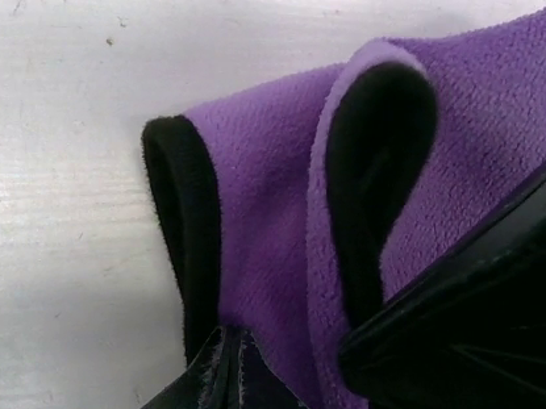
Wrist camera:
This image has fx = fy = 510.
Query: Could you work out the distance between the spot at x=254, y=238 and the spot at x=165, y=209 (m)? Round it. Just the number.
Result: 0.03
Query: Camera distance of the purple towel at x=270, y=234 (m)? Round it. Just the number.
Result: 0.15
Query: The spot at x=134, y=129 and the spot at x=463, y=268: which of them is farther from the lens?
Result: spot at x=134, y=129
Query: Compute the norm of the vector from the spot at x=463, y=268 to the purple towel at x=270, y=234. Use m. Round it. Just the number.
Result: 0.08
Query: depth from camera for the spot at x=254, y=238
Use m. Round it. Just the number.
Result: 0.15
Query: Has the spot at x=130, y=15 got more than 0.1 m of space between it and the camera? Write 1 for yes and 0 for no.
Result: 1
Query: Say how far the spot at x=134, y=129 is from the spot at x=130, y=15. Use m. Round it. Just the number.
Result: 0.03
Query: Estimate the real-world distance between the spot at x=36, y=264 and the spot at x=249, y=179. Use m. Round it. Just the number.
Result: 0.06
